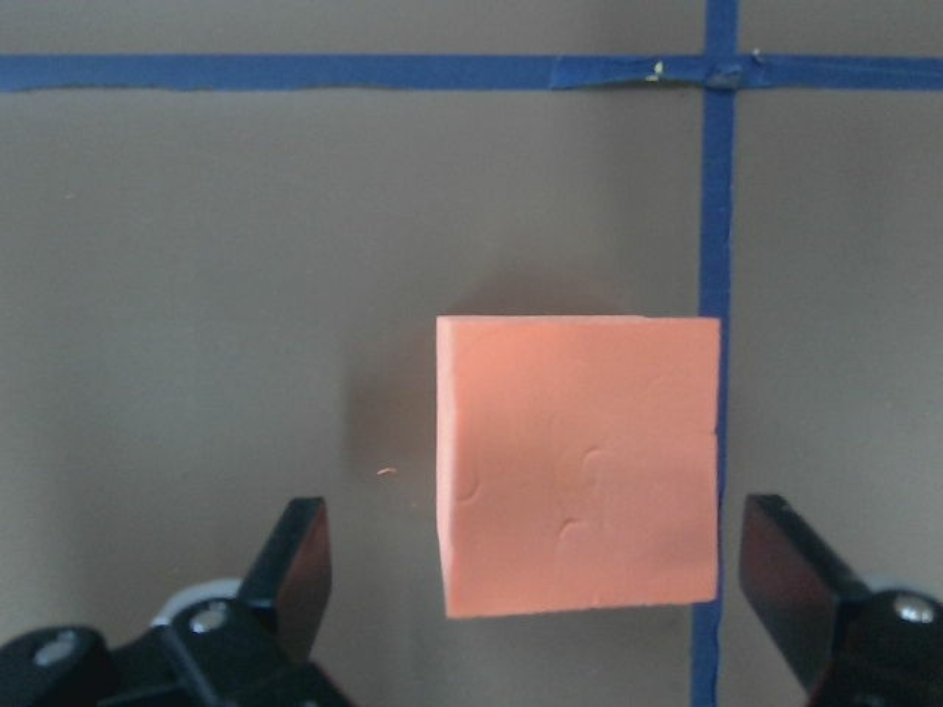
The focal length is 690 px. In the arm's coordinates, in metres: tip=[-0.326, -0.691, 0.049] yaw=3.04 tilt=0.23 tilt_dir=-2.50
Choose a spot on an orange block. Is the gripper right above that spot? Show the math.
Orange block: pixel (578, 464)
Where the gripper would land: (532, 518)
Gap right in the image ≈ 0.006 m
Gap up in the image ≈ 0.016 m
Image right, in the arm's axes = (cos(yaw), sin(yaw)) = (cos(3.04), sin(3.04)) = (-0.995, 0.101)
Image up, in the arm's axes = (-sin(yaw), cos(yaw)) = (-0.101, -0.995)
Move = gap right × image right + gap up × image up = 0.006 × (-0.995, 0.101) + 0.016 × (-0.101, -0.995) = (-0.008, -0.015) m
Goal = tip + move = (-0.326, -0.691) + (-0.008, -0.015) = (-0.334, -0.706) m
Distance to move = √((-0.008)² + (-0.015)²) = 0.017 m
Lined up (within 0.02 m)? 0.017 < 0.02, so yes
